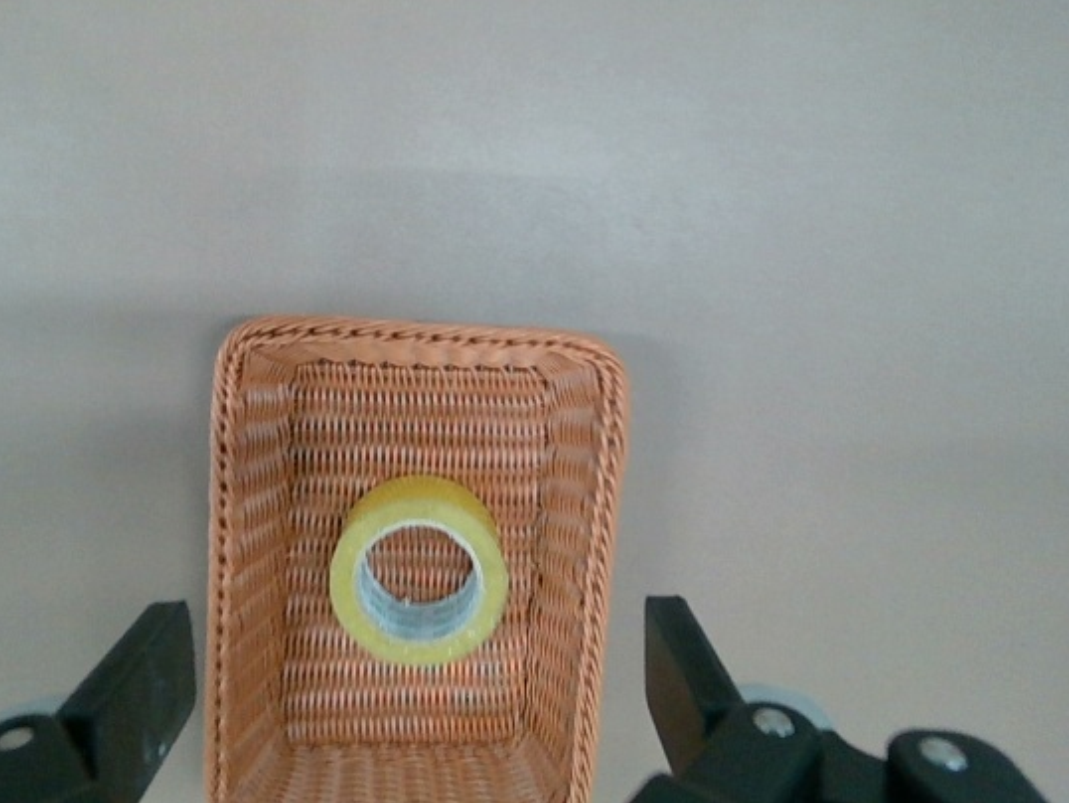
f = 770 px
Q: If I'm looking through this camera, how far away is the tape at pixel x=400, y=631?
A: 19.5 inches
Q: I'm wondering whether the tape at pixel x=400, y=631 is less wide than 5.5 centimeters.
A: no
